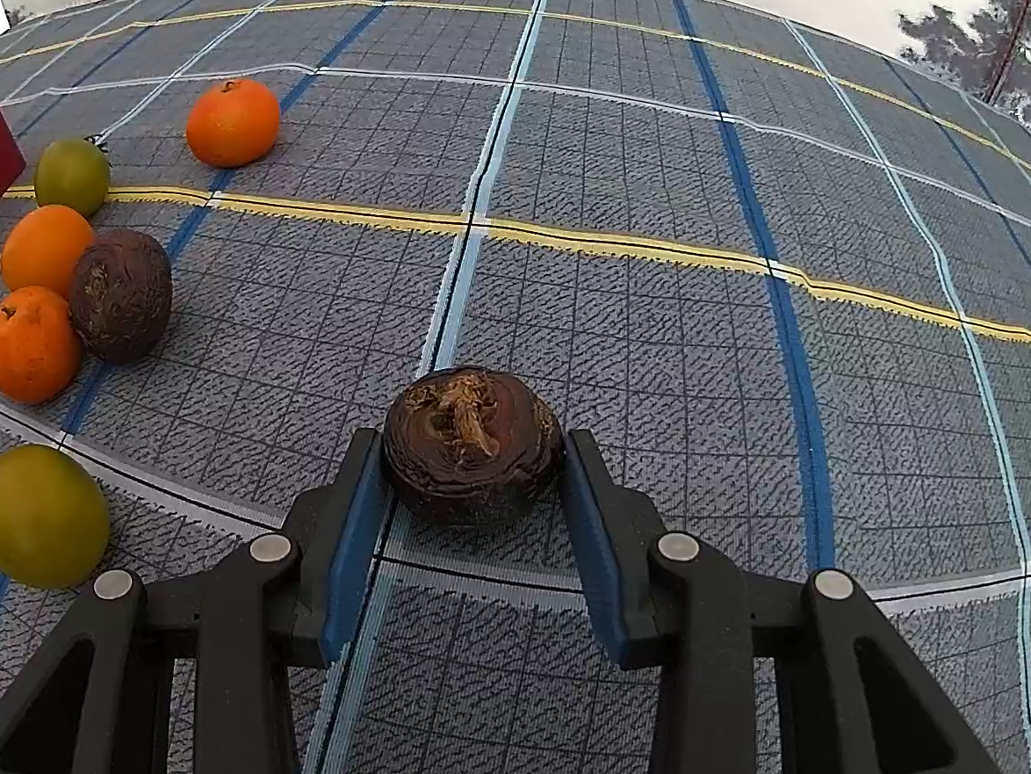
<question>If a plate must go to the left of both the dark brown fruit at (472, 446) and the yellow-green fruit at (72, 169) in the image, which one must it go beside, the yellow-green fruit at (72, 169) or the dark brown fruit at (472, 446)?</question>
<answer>the yellow-green fruit</answer>
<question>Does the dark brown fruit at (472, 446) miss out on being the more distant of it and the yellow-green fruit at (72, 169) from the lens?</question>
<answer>yes</answer>
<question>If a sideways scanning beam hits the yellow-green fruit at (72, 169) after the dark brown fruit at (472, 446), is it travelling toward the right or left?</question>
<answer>left</answer>
